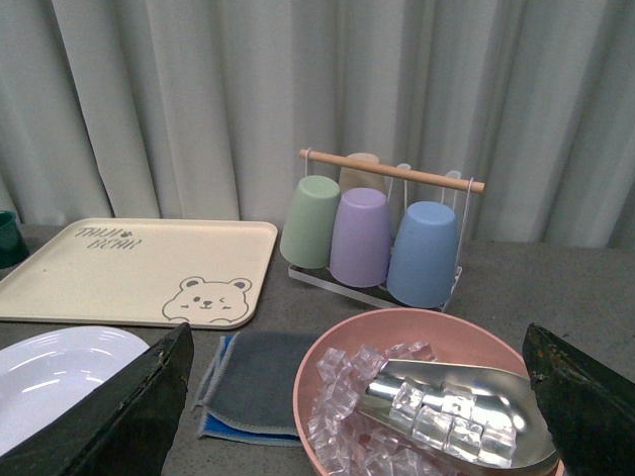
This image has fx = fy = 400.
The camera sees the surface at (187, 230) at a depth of 28.5 inches.
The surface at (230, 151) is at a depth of 26.3 inches.
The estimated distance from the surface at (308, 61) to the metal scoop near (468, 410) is 19.3 inches.
